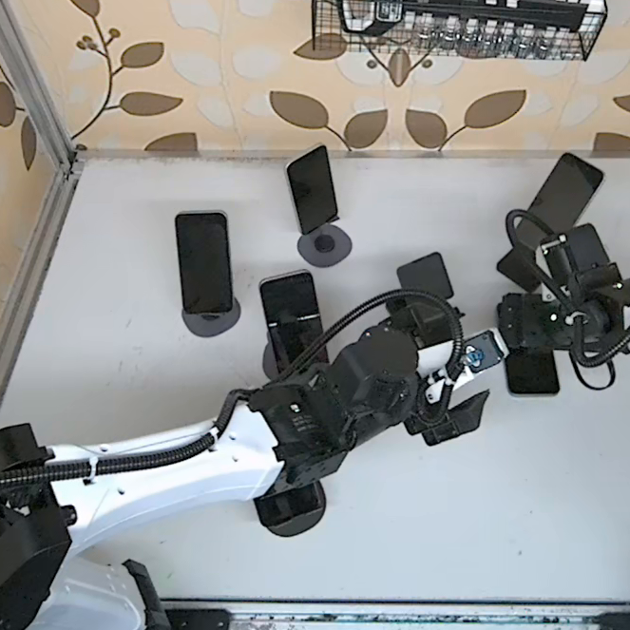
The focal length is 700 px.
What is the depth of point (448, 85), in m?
1.15
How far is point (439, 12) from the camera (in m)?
0.88
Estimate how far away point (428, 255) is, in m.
0.94
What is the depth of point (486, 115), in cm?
120.5
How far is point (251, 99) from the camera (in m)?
1.18
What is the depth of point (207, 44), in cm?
109.3
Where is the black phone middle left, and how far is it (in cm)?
(292, 309), 88.9 cm
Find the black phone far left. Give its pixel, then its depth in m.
(204, 252), 0.953 m
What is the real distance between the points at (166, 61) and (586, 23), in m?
0.64
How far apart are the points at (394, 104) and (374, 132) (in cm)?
6.9
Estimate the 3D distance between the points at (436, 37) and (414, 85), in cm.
24.8
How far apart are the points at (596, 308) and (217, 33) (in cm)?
70.7
